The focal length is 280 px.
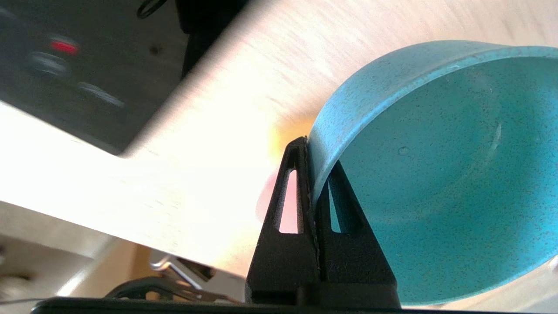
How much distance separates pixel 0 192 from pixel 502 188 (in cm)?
36.2

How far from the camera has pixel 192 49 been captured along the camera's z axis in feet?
0.63

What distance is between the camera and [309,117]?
25.3cm

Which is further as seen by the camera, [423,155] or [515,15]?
[515,15]

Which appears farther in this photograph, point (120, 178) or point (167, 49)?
point (120, 178)

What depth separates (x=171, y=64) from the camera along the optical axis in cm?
19.4

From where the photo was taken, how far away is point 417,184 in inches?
7.10

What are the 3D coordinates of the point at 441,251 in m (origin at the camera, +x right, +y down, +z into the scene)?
(0.096, 0.054, 0.167)

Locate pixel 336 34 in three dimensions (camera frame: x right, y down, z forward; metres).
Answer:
(0.042, -0.093, 0.210)

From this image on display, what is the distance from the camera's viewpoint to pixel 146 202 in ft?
0.89

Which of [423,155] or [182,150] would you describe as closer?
[423,155]

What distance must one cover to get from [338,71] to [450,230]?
0.14 meters

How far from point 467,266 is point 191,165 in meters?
0.22

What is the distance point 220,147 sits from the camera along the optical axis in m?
0.25

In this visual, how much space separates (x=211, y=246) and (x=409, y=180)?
24.3 cm

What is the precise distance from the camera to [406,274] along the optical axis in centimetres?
16.1

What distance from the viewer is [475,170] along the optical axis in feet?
0.56

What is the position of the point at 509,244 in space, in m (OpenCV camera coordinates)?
(0.124, 0.045, 0.152)

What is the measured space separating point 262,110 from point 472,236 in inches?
6.70

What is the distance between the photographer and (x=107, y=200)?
0.849 feet

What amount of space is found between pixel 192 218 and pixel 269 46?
0.629 feet
